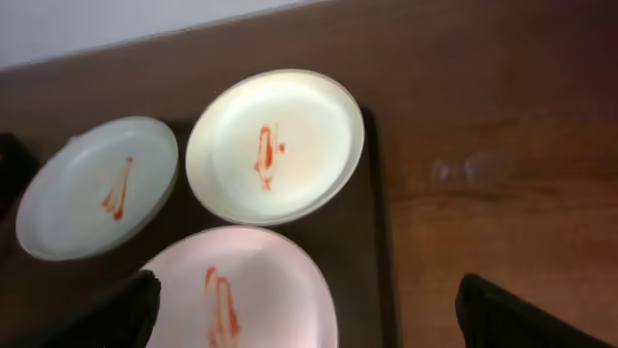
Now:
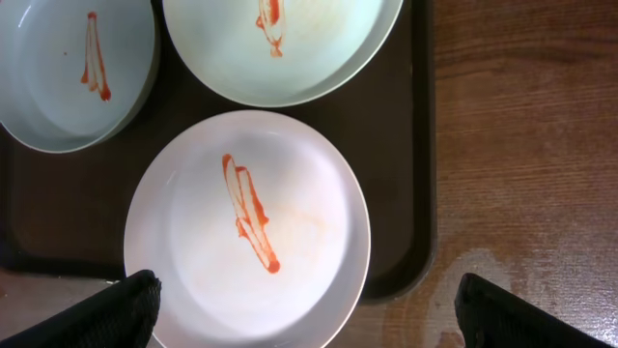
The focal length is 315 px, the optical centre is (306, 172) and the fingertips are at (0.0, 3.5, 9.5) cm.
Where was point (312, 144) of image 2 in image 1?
[289, 254]
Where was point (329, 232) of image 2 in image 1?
[299, 340]
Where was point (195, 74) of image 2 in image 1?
[198, 199]
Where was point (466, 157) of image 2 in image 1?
[424, 272]
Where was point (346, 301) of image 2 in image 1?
out of view
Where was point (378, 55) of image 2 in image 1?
[345, 190]
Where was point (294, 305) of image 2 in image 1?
out of view
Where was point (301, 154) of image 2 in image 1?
[280, 264]
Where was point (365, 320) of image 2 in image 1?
out of view
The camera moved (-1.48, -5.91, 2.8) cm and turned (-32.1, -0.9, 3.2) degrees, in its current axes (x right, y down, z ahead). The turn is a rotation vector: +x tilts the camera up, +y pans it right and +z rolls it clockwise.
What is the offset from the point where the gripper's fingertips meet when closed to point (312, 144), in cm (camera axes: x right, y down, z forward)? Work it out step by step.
In image 1: (289, 254)
Lens distortion: small
Corrected for the turn = (289, 254) rotated by (32.1, 0.9, -3.2) degrees = (293, 73)
Parallax in y = 73 − 144 = -71 px
Pixels from centre = 73 − 172 = -99 px
Depth = (focal length × move down − pixels from centre × move ahead) ÷ parallax = (315 × (-5.91) − (-99) × 2.8) ÷ (-71) = (-1861.65 − (-277.2)) ÷ (-71) = -1584.45 ÷ (-71) = 22.3 cm
Right of the camera = (x − centre x) × depth ÷ focal length = (312 − 306) × 22.3 ÷ 315 = 0.4 cm
Down from the camera = (y − centre y) × depth ÷ focal length = (144 − 172) × 22.3 ÷ 315 = -2.0 cm
Offset = (right, down, depth) − fingertips = (0.4, -2.0, 22.3) − (0.0, 3.5, 9.5) = (0.4, -5.5, 12.8) cm
Is that point where the fingertips would close? no
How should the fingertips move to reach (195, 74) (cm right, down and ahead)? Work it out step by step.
In image 1: (198, 199)
Lens distortion: small
Corrected for the turn = (198, 199) rotated by (32.1, 0.9, -3.2) degrees = (188, 18)
Parallax in y = 18 − 74 = -56 px
Pixels from centre = 18 − 172 = -154 px
Depth = (focal length × move down − pixels from centre × move ahead) ÷ parallax = (315 × (-5.91) − (-154) × 2.8) ÷ (-56) = (-1861.65 − (-431.2)) ÷ (-56) = -1430.45 ÷ (-56) = 25.5 cm
Right of the camera = (x − centre x) × depth ÷ focal length = (195 − 306) × 25.5 ÷ 315 = -9.0 cm
Down from the camera = (y − centre y) × depth ÷ focal length = (74 − 172) × 25.5 ÷ 315 = -7.9 cm
Offset = (right, down, depth) − fingertips = (-9.0, -7.9, 25.5) − (0.0, 3.5, 9.5) = (-9.0, -11.4, 16.0) cm
Is that point where the fingertips would close? no
